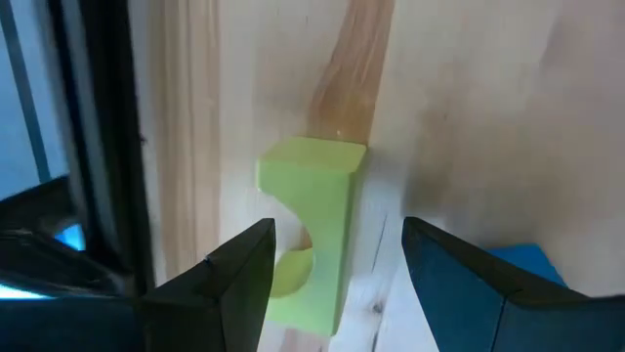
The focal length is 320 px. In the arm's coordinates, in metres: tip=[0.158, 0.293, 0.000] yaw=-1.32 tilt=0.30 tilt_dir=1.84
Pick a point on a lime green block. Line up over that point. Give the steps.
Lime green block: pixel (309, 166)
Where the gripper would land: (344, 234)
Error right in the image ~ -0.007 m
Error up in the image ~ 0.029 m
Image right, in the arm's axes = (cos(yaw), sin(yaw)) = (cos(-1.32), sin(-1.32)) = (0.248, -0.969)
Image up, in the arm's axes = (-sin(yaw), cos(yaw)) = (0.969, 0.248)
Move = error right * image right + error up * image up = -0.007 * (0.248, -0.969) + 0.029 * (0.969, 0.248) = (0.026, 0.014) m
Goal = tip + move = (0.158, 0.293) + (0.026, 0.014) = (0.184, 0.307) m
Distance to move = sqrt(0.026**2 + 0.014**2) = 0.030 m
Lined up before the move (within 0.02 m)? 0.030 >= 0.02, so no
